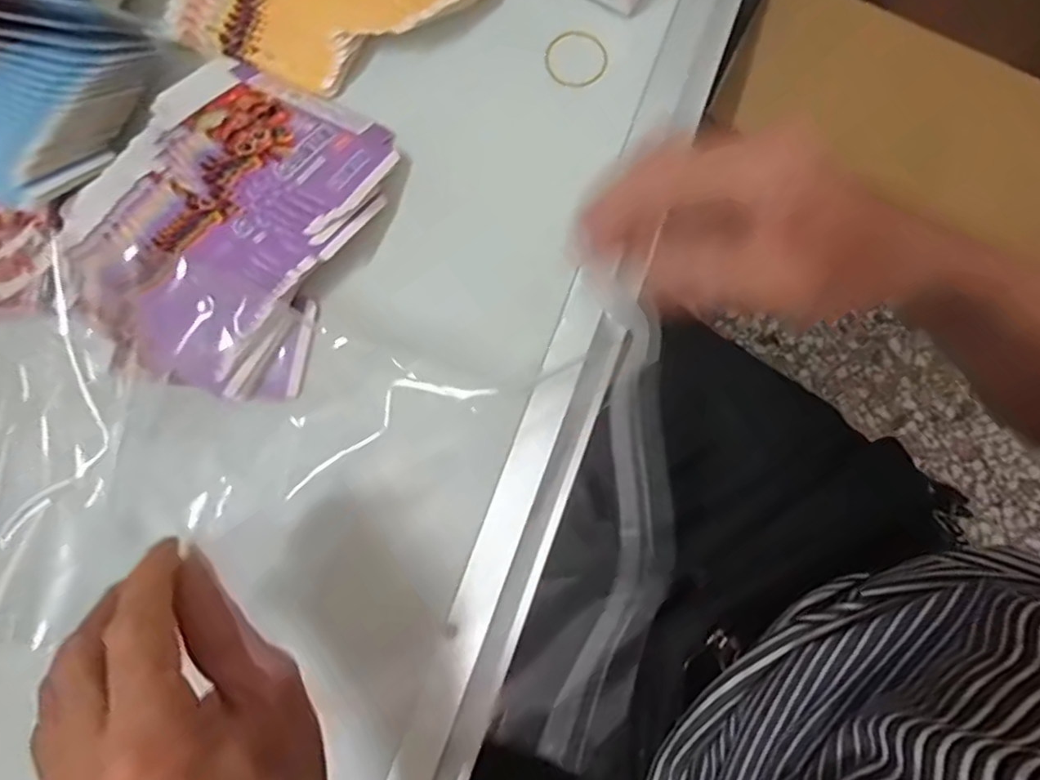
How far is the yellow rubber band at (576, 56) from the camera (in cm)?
43.3
